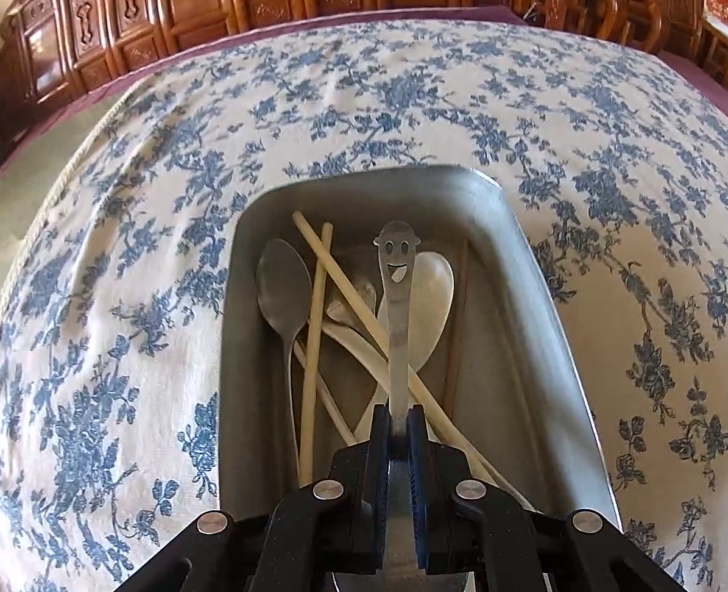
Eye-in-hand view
**Estimate the true distance between point column 386, row 89 and the metal tray @ column 546, row 336. Measure in centimetres. Tell me briefly.**
About 30.0 cm apart.

**At what distance from the camera does the metal tray @ column 546, row 336 appear? Measure in centimetres. Tell me briefly.**
Its depth is about 12.6 cm.

**Point column 401, row 206 — depth? Measure in centimetres. Tell me briefly.**
About 18.4 cm from the camera.

**distance camera point column 386, row 89
Measure in centimetres. Tell me briefly.**
That's 32.7 cm.

**how far away is point column 162, row 50 from point column 414, row 5
Measure in centimetres. Tell me briefly.**
It's about 83.4 cm.

**Next: point column 414, row 5 or point column 547, row 447, which is closer to the camera? Tell me briefly.**
Point column 547, row 447, I think.

**Measure the straight-line distance from point column 161, row 178 to point column 376, row 517. Measure in centimetres. Tell me briefly.**
That's roughly 32.1 cm.

**Point column 162, row 50 further away than point column 376, row 517? Reply YES or NO.**
YES

